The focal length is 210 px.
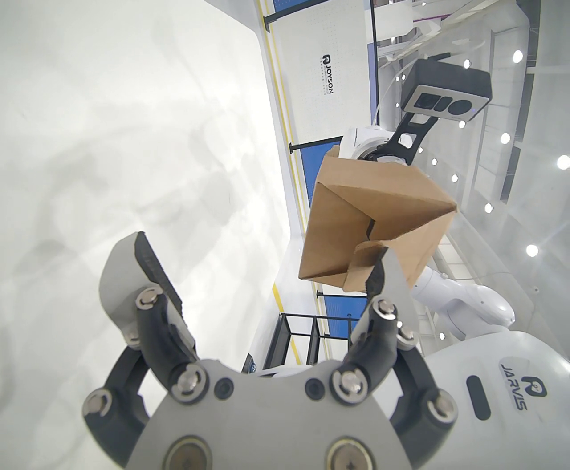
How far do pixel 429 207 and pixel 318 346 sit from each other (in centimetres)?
230.3

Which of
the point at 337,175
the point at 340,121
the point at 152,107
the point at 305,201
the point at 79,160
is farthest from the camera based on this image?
the point at 305,201

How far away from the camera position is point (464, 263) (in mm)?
4600

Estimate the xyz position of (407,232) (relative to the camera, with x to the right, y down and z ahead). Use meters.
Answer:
(0.077, -0.004, 0.120)

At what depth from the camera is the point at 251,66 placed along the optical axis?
0.476 meters

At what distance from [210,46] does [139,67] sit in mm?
181

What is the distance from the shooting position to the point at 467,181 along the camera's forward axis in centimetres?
452.6

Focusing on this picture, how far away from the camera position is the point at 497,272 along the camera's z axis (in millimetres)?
3879

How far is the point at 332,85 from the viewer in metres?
2.428

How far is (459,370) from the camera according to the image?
1.152ft

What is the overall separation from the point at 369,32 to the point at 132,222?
10.557 ft

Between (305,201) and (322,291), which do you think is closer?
(305,201)

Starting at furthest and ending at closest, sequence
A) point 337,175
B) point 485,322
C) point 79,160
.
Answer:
point 485,322 > point 79,160 > point 337,175

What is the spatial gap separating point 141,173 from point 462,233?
6422 millimetres

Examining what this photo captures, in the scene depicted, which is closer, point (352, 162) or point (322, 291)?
point (352, 162)

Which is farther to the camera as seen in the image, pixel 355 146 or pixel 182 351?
pixel 355 146

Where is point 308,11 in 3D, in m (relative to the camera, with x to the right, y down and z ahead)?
(0.387, -2.450, 2.133)

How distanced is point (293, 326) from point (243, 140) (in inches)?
100.06

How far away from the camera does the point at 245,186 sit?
43.9cm

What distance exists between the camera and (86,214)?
0.532 ft

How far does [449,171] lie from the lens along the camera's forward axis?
16.386ft

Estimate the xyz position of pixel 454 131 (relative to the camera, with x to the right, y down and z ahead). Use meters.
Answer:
(4.213, -2.467, 4.652)

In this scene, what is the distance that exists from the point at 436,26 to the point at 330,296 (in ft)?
18.493
